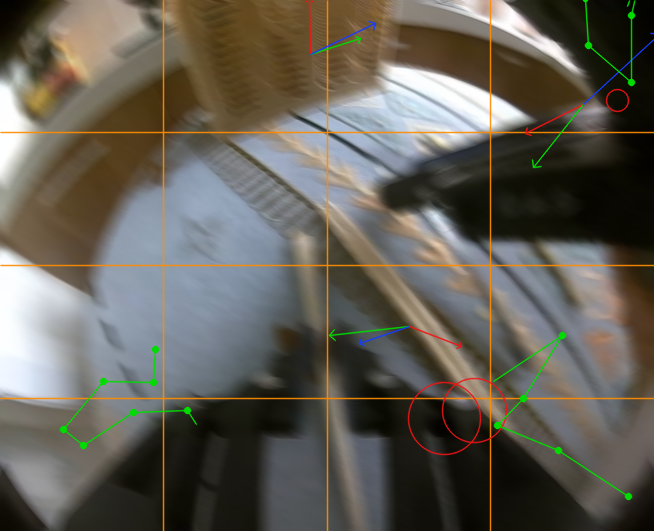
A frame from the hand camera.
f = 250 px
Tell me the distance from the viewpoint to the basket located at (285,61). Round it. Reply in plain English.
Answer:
Looks like 0.14 meters.
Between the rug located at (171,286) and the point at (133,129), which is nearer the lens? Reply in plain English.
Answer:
Going with the rug located at (171,286).
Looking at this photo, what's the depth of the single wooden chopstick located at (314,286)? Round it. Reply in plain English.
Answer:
Roughly 0.14 meters from the viewpoint.
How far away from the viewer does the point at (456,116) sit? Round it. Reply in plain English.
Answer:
0.20 meters or so.
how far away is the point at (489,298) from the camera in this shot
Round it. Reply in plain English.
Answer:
0.13 meters.
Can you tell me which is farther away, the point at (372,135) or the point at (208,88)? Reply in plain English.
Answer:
The point at (372,135) is the farther one.
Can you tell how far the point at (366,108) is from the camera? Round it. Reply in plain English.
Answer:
Roughly 0.20 meters from the viewpoint.
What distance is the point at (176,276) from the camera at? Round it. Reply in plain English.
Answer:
Approximately 0.14 meters.
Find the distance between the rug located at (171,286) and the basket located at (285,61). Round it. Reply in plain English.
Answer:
0.19 meters
